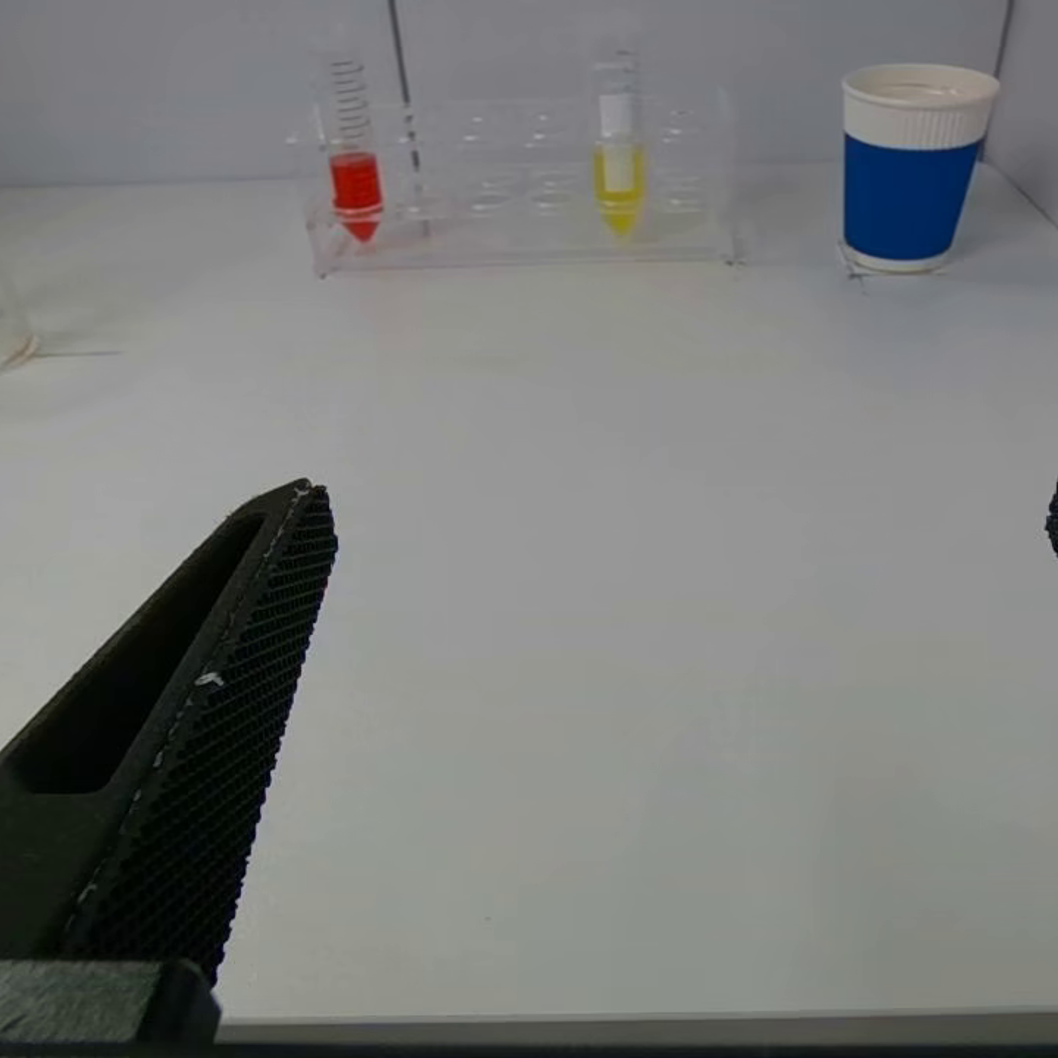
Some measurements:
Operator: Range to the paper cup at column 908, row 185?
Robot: 484 mm
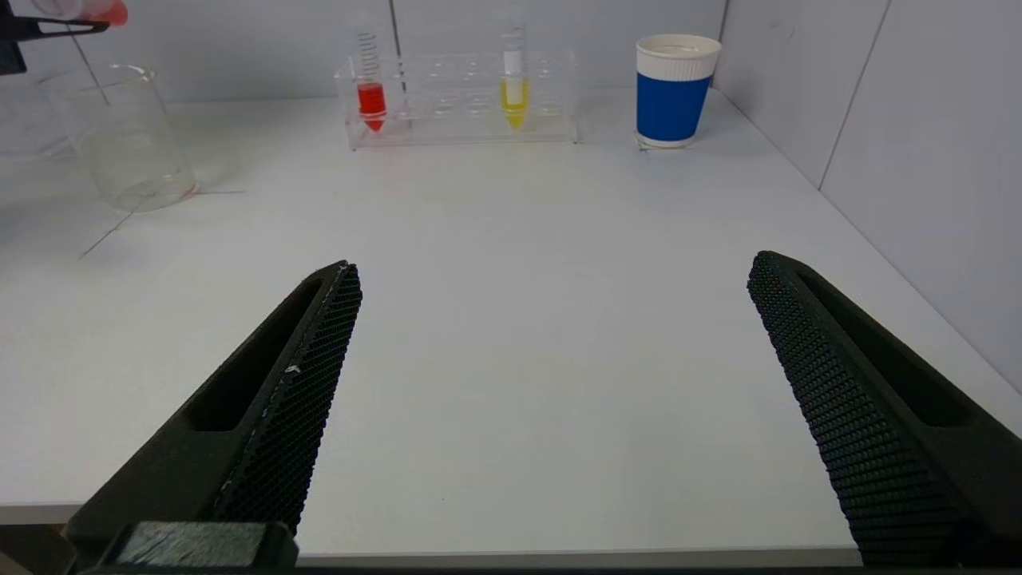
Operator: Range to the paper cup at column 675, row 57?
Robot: 456 mm
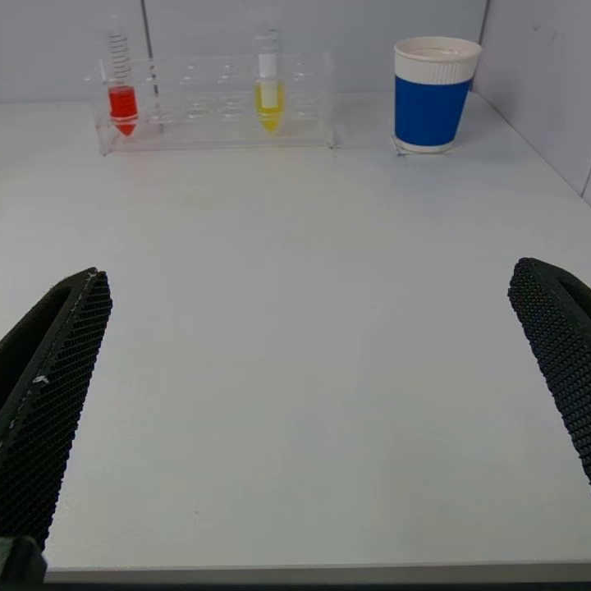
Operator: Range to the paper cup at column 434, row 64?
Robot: 459 mm
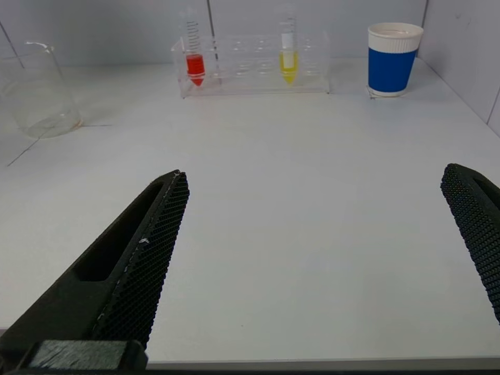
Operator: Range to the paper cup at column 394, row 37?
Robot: 456 mm
